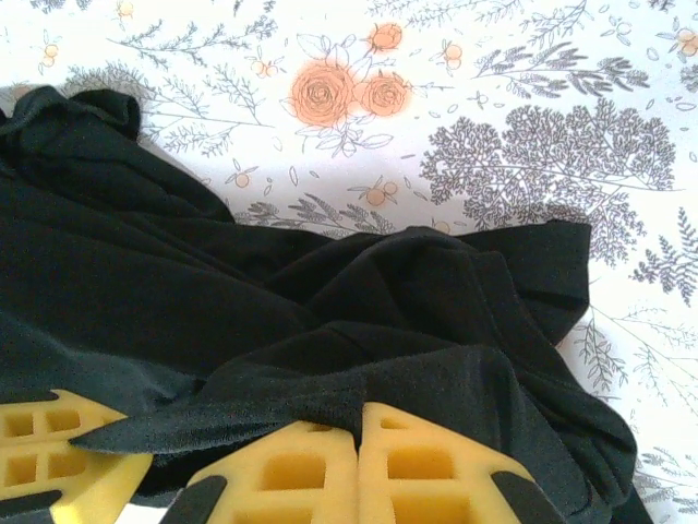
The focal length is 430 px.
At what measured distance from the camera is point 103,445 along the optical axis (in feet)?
0.434

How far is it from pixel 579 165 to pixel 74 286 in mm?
303

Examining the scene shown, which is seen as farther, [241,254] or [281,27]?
[281,27]

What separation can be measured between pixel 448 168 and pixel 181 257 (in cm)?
17.1

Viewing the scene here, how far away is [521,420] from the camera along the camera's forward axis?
16.5 centimetres

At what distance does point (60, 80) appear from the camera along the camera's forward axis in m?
0.297

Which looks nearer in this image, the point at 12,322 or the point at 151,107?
the point at 12,322

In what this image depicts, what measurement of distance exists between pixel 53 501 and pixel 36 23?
326 millimetres

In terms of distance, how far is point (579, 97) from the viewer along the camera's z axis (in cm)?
26.7

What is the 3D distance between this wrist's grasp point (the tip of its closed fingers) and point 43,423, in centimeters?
12.3

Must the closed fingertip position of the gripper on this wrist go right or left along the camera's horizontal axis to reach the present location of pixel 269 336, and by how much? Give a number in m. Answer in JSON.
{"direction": "left", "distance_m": 0.044}

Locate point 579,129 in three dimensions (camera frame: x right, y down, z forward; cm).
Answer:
(14.4, -8.4, 26.7)

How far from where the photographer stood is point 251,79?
0.937 feet

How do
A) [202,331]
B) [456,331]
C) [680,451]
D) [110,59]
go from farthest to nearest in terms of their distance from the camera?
[110,59], [680,451], [202,331], [456,331]

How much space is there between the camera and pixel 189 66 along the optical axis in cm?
28.9

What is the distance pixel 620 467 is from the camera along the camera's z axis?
0.205 meters

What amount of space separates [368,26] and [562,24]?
0.125m

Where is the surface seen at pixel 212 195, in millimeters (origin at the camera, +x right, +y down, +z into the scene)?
(-92, -43, 280)

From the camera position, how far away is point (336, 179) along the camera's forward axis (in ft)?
0.913

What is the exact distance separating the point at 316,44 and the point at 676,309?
0.931 feet

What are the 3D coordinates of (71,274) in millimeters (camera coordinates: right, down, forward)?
(-150, 7, 226)

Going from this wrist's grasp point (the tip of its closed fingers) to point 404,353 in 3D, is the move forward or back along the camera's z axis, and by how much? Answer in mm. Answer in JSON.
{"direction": "forward", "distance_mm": 96}

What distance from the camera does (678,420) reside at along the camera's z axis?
10.05 inches

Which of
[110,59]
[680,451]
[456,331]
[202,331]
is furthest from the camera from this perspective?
[110,59]

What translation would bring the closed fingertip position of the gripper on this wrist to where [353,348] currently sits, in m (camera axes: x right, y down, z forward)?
(0.000, 0.003, 0.098)

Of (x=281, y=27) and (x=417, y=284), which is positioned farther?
(x=281, y=27)

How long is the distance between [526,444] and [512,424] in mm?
16
